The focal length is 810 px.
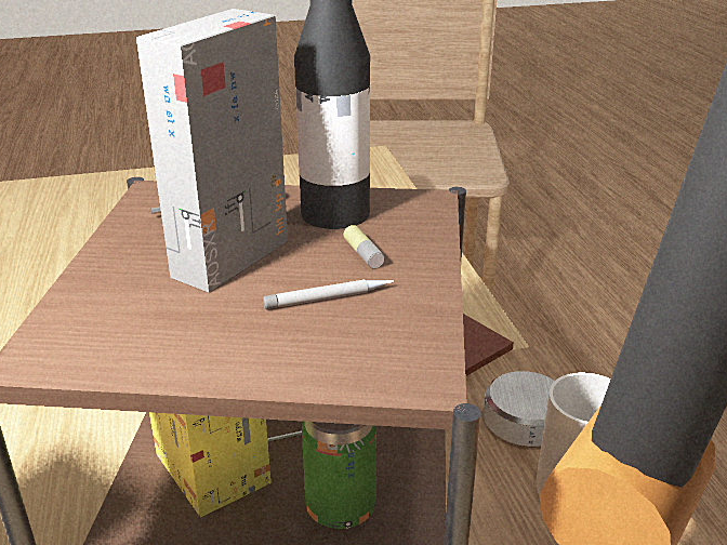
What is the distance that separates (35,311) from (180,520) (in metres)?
0.24

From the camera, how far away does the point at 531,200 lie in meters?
2.76

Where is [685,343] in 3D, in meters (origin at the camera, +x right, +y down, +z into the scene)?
(0.176, 0.039, 0.446)

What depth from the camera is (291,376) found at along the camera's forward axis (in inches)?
19.96

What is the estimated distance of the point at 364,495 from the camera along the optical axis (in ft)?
2.23

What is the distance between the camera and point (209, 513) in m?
0.71

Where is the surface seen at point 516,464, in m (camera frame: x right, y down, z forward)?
(0.148, 0.185, 0.783)

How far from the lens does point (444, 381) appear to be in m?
0.50

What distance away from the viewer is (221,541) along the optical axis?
68.3 cm

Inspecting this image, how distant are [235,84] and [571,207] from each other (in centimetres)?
230.7

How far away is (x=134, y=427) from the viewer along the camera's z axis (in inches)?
32.59

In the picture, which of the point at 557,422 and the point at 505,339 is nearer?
the point at 557,422

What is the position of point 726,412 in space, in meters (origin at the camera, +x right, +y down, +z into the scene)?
(0.809, 0.313, 1.818)

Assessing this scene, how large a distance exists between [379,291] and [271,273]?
8.7 centimetres

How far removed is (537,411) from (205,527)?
13.15 inches

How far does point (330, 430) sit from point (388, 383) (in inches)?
6.05

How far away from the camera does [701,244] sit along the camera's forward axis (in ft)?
1.37

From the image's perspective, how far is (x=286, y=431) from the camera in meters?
0.80

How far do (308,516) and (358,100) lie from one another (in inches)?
14.14
